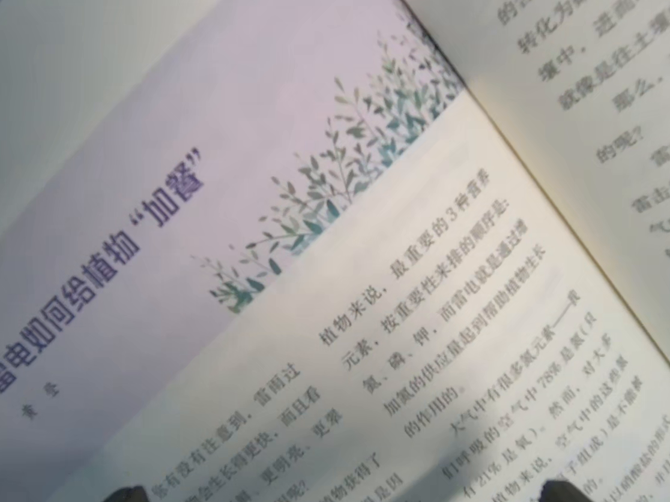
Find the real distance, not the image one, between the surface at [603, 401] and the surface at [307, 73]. 12.5 centimeters
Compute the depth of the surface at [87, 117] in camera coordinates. 9.4 centimeters
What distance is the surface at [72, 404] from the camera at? 10.9 centimeters
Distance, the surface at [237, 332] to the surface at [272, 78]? 6.0 centimeters
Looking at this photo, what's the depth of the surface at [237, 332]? 10.6 centimeters
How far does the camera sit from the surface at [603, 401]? 12.2 centimeters
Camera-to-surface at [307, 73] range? 9.5 centimeters
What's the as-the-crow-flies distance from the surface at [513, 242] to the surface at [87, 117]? 11.1 centimeters
